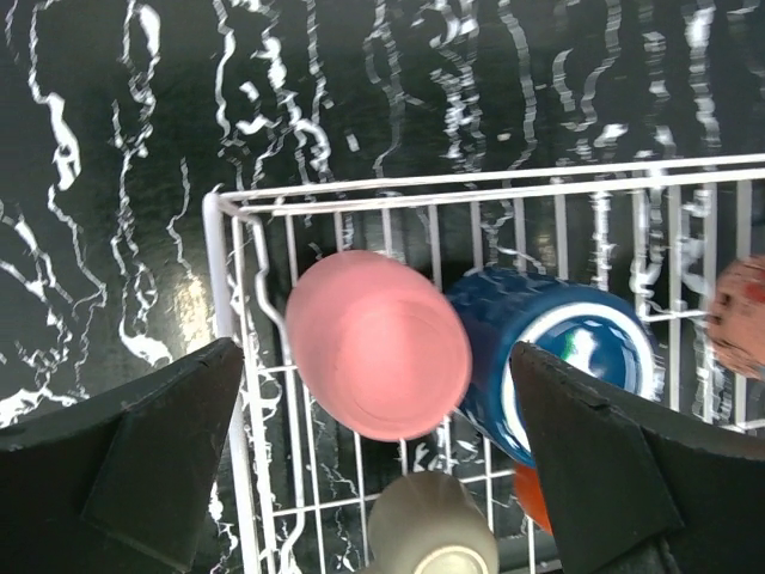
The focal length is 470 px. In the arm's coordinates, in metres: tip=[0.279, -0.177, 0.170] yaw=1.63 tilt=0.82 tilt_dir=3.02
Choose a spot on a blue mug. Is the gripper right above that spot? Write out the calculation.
Blue mug: pixel (582, 323)
Spot straight below the gripper: (374, 348)
Offset right in the image: about 0.090 m
Offset up in the image: about 0.006 m
Image right, in the arm's axes = (cos(yaw), sin(yaw)) = (cos(1.63), sin(1.63)) = (-0.059, 0.998)
Image up, in the arm's axes = (-sin(yaw), cos(yaw)) = (-0.998, -0.059)
Move = offset right * image right + offset up * image up = 0.090 * (-0.059, 0.998) + 0.006 * (-0.998, -0.059) = (-0.011, 0.089) m
Target = tip + move = (0.279, -0.177) + (-0.011, 0.089) = (0.268, -0.088) m
Length of the move = sqrt((-0.011)^2 + 0.089^2) = 0.090 m
Lined up (within 0.02 m)? 0.090 >= 0.02, so no
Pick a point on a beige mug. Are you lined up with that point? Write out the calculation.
Beige mug: pixel (428, 529)
Spot straight below the gripper: (374, 348)
Offset right in the image: about 0.040 m
Offset up in the image: about -0.104 m
Image right, in the arm's axes = (cos(yaw), sin(yaw)) = (cos(1.63), sin(1.63)) = (-0.059, 0.998)
Image up, in the arm's axes = (-sin(yaw), cos(yaw)) = (-0.998, -0.059)
Move = offset right * image right + offset up * image up = 0.040 * (-0.059, 0.998) + (-0.104) * (-0.998, -0.059) = (0.101, 0.046) m
Target = tip + move = (0.279, -0.177) + (0.101, 0.046) = (0.380, -0.131) m
Length of the move = sqrt(0.101^2 + 0.046^2) = 0.111 m
Lined up (within 0.02 m)? 0.111 >= 0.02, so no
